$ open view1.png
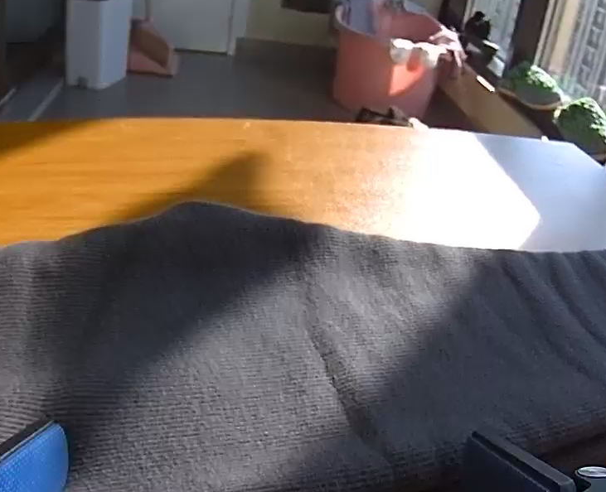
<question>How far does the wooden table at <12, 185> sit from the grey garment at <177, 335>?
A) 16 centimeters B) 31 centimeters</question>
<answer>A)</answer>
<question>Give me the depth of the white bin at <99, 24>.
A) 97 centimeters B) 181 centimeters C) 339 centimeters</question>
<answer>B)</answer>
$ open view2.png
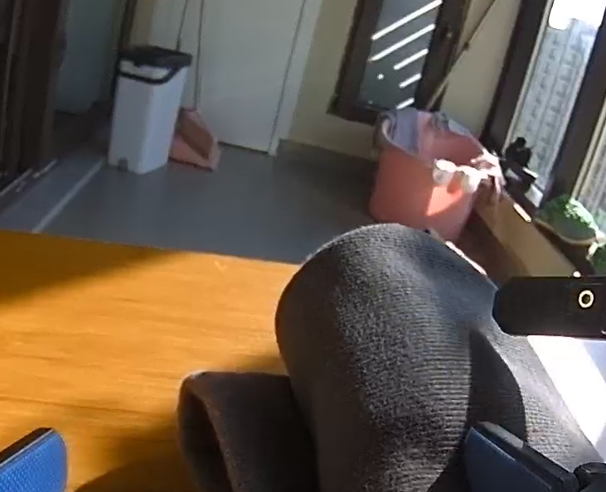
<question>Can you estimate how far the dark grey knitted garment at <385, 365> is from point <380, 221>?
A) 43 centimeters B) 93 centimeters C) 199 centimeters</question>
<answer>C)</answer>
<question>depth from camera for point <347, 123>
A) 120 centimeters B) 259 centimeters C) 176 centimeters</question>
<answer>B)</answer>
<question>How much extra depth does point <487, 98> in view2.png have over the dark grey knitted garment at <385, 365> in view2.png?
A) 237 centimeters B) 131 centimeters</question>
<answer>A)</answer>
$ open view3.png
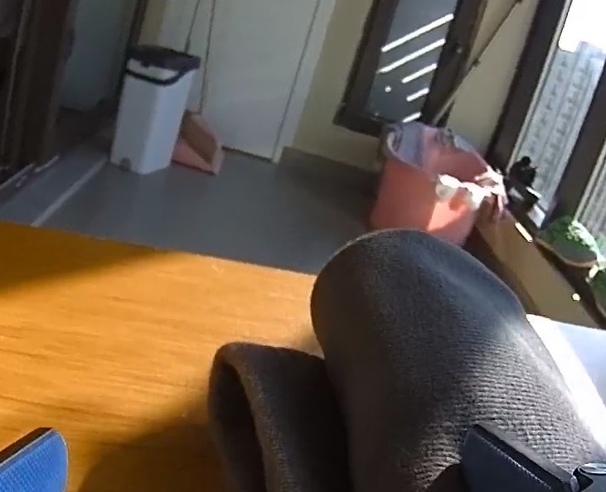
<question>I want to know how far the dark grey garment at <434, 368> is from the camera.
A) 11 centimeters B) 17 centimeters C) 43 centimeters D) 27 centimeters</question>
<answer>B)</answer>
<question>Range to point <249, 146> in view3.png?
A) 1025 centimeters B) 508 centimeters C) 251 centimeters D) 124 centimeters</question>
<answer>C)</answer>
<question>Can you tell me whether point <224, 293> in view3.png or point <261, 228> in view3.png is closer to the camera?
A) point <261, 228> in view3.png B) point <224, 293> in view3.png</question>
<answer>B)</answer>
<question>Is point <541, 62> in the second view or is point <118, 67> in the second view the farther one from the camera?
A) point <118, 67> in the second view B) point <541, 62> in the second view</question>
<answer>B)</answer>
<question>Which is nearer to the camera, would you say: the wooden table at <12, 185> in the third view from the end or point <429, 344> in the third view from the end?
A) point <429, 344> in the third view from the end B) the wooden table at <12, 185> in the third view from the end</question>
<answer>A)</answer>
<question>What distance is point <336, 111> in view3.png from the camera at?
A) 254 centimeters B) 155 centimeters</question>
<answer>A)</answer>
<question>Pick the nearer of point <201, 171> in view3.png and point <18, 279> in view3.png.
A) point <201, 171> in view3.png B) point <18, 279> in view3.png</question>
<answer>B)</answer>
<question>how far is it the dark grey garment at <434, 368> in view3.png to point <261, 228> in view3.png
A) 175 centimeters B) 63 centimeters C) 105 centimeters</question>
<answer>A)</answer>
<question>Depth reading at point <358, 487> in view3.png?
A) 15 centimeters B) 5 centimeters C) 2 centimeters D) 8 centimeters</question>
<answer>A)</answer>
